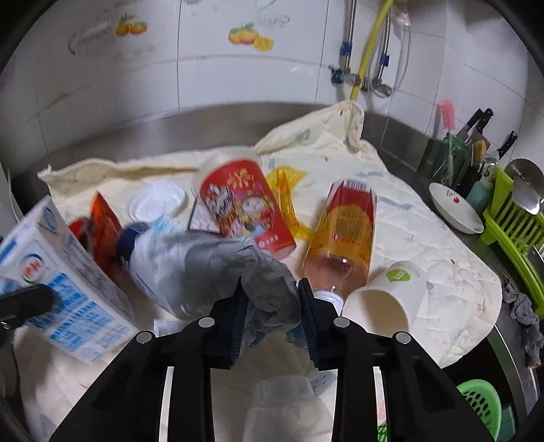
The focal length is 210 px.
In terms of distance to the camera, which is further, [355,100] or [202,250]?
[355,100]

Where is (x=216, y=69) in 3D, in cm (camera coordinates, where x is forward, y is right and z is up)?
(31.1, -10.7, 32.0)

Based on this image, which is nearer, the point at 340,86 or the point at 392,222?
the point at 392,222

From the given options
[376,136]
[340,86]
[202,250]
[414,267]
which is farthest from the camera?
[376,136]

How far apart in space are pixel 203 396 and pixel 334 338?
0.051 meters

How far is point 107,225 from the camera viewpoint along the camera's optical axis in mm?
168

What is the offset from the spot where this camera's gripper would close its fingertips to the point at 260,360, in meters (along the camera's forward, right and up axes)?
(0.027, -0.010, -0.075)

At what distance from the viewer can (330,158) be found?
1.483 ft

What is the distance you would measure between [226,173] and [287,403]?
0.200 meters

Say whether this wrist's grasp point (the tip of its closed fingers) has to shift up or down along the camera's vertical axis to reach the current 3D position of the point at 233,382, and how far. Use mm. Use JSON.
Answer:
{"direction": "down", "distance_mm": 89}

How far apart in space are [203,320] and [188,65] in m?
0.428

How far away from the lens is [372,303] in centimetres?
15.5

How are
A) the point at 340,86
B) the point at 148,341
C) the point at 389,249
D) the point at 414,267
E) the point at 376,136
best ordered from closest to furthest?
the point at 148,341 < the point at 414,267 < the point at 389,249 < the point at 340,86 < the point at 376,136

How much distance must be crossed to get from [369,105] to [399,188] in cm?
32.3

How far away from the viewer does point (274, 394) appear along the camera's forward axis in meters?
0.104

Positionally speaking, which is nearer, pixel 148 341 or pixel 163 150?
pixel 148 341

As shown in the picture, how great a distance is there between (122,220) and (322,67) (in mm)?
536

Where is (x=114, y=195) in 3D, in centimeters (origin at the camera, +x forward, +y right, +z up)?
(30.2, -28.8, 6.7)

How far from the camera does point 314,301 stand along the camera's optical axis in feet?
0.304

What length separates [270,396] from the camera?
0.103 m

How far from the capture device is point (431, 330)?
0.172 metres

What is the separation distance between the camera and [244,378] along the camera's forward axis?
0.143m

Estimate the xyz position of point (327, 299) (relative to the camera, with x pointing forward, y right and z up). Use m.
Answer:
(0.158, 0.045, -0.054)

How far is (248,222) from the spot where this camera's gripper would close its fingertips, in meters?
0.078

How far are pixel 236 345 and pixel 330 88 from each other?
1.896ft

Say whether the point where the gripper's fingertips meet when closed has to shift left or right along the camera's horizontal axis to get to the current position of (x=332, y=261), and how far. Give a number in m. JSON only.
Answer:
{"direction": "right", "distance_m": 0.051}

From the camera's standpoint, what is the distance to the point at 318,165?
42.1 cm
